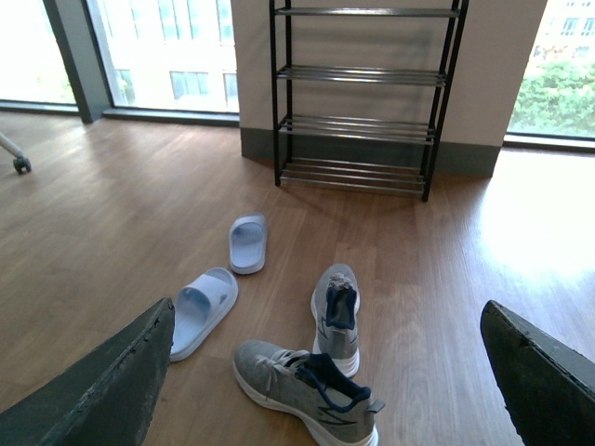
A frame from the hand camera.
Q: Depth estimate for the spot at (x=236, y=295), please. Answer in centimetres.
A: 79.5 cm.
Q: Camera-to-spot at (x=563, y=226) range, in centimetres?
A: 107.3 cm.
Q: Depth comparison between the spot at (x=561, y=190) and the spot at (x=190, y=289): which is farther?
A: The spot at (x=561, y=190).
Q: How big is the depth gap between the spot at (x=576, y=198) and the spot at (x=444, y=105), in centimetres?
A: 16.3 cm.
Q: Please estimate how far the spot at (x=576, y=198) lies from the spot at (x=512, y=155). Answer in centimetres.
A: 36.5 cm.
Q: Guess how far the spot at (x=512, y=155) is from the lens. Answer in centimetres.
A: 152.4 cm.
